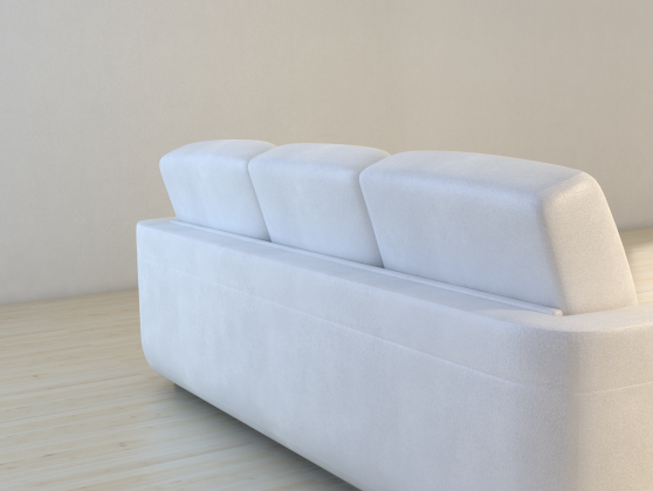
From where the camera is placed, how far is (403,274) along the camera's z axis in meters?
2.39

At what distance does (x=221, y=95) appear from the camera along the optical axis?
5586 mm

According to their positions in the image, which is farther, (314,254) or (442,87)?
(442,87)

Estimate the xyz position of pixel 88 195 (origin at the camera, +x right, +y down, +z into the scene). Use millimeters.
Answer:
(-1212, -256, 5258)

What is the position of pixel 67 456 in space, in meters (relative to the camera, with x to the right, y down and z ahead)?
(-0.73, 0.59, 2.91)

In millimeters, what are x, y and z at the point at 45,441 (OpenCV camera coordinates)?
(-829, 576, 3040)

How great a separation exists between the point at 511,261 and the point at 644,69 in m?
5.63

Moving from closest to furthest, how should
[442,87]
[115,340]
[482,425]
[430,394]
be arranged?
1. [482,425]
2. [430,394]
3. [115,340]
4. [442,87]

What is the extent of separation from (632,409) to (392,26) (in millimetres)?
4505

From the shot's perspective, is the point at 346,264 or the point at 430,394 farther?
the point at 346,264

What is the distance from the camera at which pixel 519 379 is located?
1908mm

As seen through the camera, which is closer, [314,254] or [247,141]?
[314,254]

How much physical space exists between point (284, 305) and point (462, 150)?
4.02 meters

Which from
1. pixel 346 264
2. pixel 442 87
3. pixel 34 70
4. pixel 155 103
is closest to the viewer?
pixel 346 264

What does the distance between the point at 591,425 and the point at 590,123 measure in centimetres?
545

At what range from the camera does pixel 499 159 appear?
2.15 meters

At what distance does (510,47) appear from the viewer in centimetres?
659

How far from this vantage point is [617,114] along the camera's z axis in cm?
714

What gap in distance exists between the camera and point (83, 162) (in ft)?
17.2

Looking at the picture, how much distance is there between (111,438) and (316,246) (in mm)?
888

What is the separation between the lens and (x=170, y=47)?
5.40 m

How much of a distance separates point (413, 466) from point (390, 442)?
9 centimetres

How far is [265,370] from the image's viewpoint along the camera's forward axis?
9.11 ft
